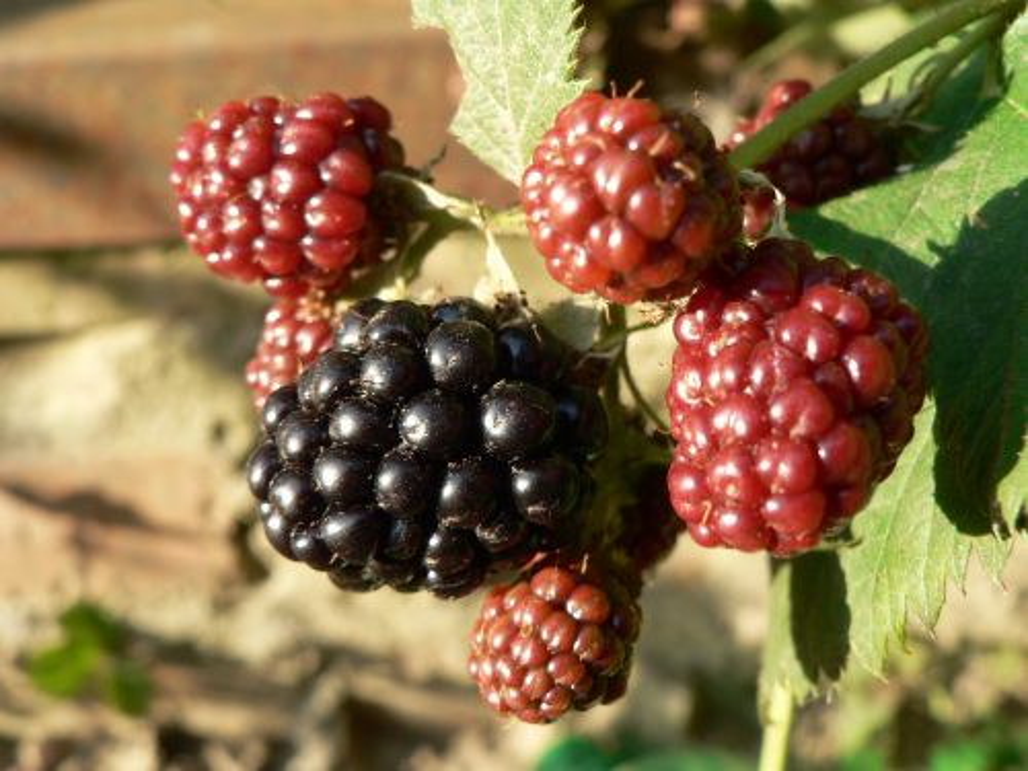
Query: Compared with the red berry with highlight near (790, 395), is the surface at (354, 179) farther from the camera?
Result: yes
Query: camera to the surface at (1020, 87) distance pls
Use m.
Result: about 0.163 m
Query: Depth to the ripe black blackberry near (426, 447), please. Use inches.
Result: about 5.7 in
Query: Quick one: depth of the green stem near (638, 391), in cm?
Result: about 15.8 cm
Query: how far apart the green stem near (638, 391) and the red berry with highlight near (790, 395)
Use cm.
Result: about 2.7 cm
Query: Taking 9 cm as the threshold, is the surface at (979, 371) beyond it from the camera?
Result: yes
